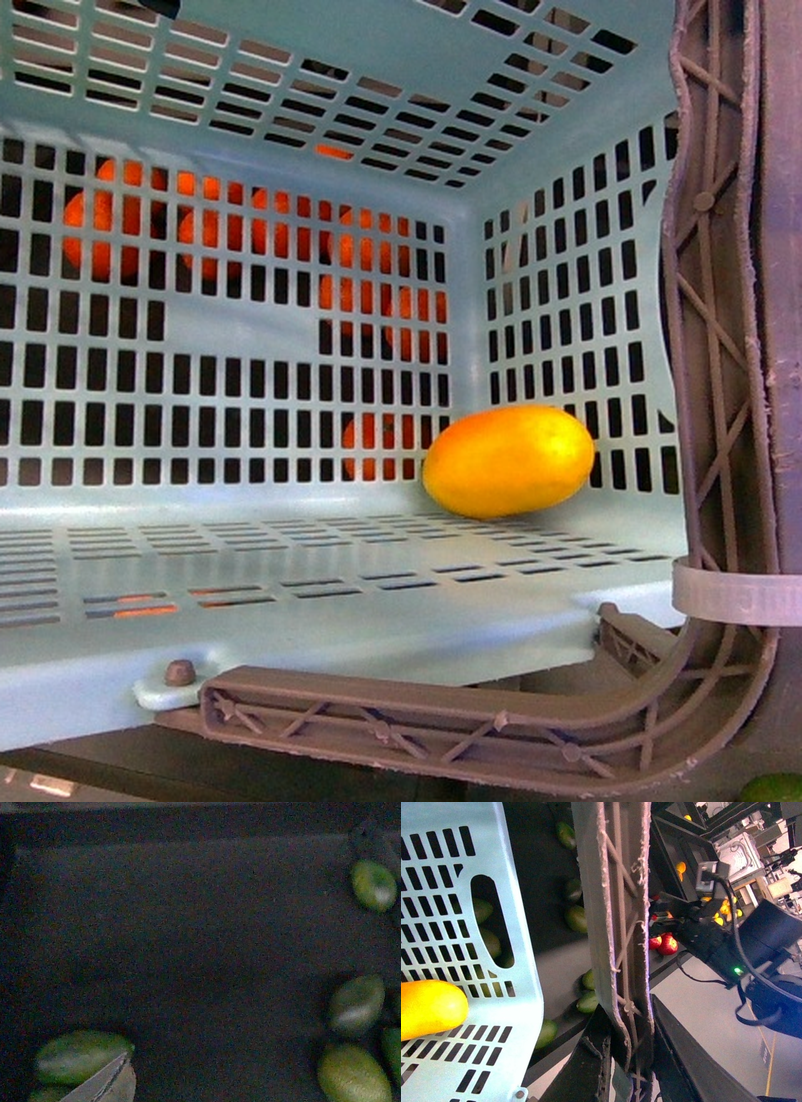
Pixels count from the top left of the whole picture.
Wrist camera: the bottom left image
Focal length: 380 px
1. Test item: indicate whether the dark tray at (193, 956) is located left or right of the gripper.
left
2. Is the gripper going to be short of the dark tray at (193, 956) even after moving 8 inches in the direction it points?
yes
